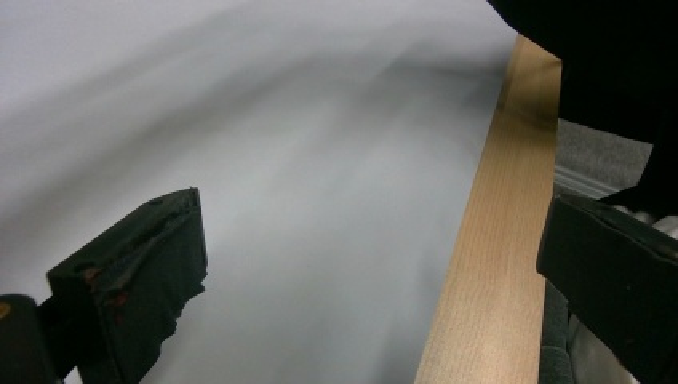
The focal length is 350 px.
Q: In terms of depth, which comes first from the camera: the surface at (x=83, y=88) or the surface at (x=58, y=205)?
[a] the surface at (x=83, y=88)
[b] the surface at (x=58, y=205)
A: [b] the surface at (x=58, y=205)
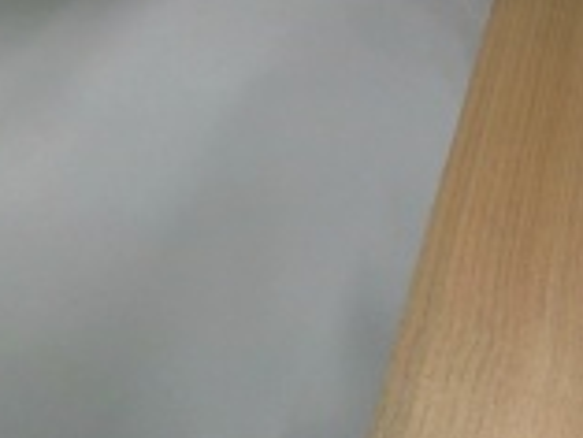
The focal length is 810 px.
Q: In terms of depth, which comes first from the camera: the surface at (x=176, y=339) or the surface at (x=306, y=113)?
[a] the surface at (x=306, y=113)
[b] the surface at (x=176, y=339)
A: [b] the surface at (x=176, y=339)
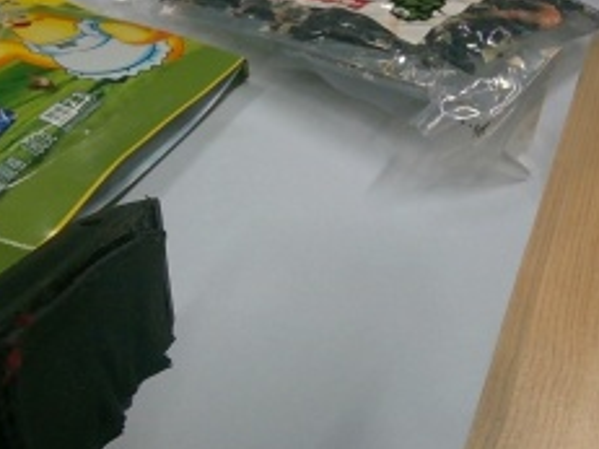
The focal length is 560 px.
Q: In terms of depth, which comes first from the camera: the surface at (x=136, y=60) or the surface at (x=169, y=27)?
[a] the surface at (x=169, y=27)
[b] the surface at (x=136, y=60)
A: [b] the surface at (x=136, y=60)
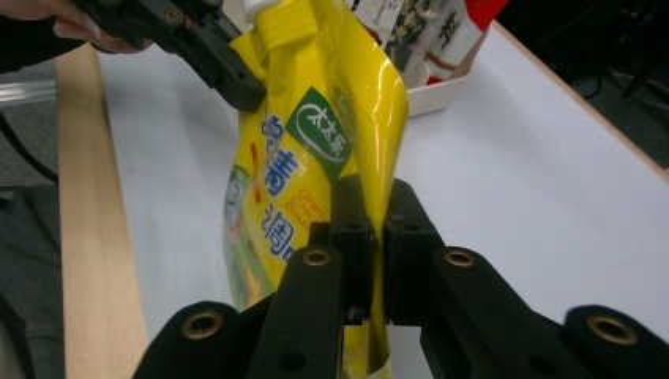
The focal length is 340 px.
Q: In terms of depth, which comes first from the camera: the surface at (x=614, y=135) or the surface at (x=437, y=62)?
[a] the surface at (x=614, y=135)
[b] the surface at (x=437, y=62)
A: [b] the surface at (x=437, y=62)
